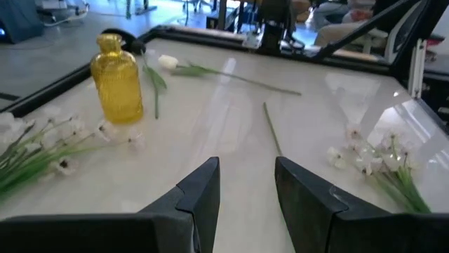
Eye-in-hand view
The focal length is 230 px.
If this photo were cropped to just its right half, would most of the vase survive the crop?
Options: no | yes
no
If you stood in front of the camera facing into its lens, which hand would be on the side of the vase: right or left?
Options: right | left
right
